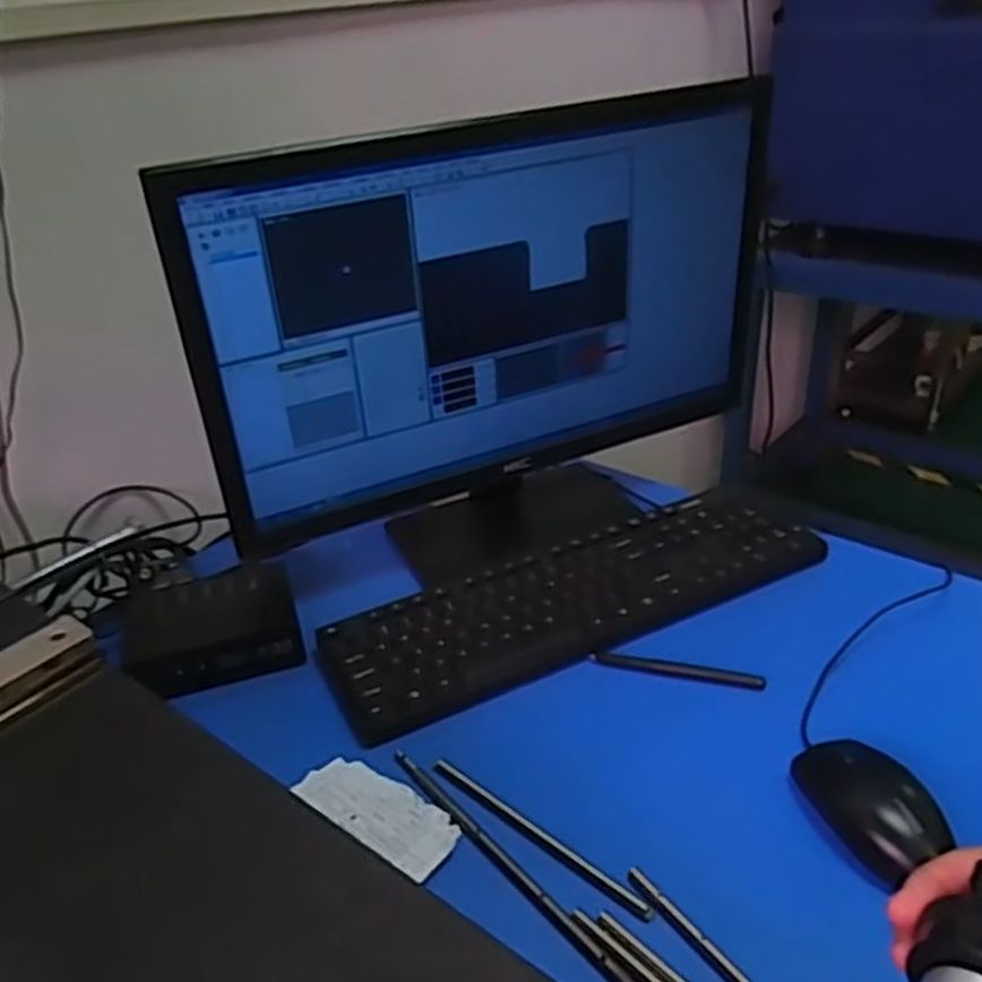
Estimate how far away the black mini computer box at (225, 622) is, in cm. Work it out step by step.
Edge pixels: (120, 653), (296, 610)
True size ~ 14.8 cm
Size in the image = sqrt((296 - 120)**2 + (653 - 610)**2) = 181 px
Focal length ~ 890 px
Depth = focal length * true size / size in the image = 890 * 14.8 / 181 = 72.8 cm
